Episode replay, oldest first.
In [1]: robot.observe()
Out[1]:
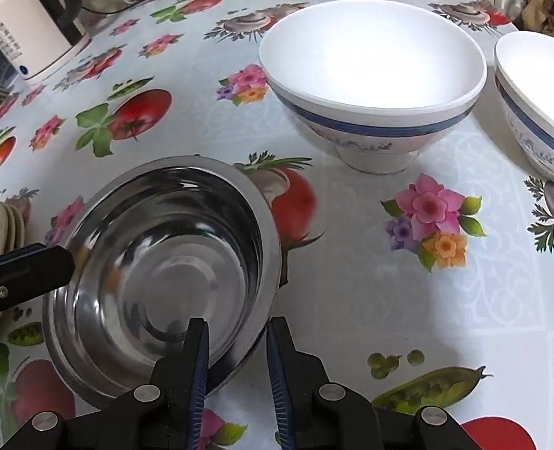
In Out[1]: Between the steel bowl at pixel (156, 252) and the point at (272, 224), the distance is 8.0 cm.
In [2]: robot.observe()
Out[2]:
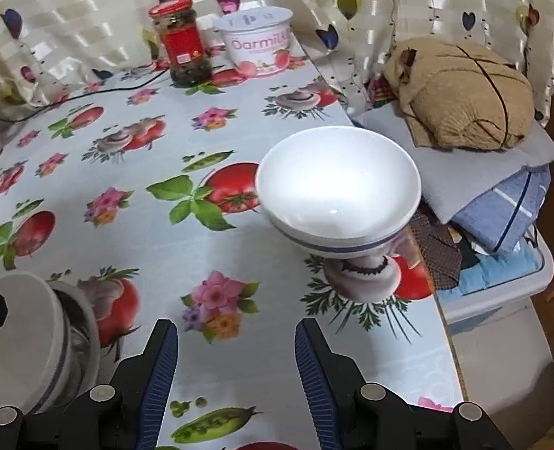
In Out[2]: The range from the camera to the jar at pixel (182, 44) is 41.7 cm.
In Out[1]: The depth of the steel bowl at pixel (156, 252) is 18.0 cm.
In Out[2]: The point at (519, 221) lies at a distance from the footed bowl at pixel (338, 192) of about 45.2 cm.
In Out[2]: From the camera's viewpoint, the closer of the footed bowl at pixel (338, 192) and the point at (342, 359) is the point at (342, 359).
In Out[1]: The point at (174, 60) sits 31.1 cm from the camera.
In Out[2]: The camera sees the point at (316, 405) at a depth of 8.6 cm.
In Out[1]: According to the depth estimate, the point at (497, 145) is 18.0 cm from the camera.
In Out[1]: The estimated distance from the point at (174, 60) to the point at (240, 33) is 7.4 cm.
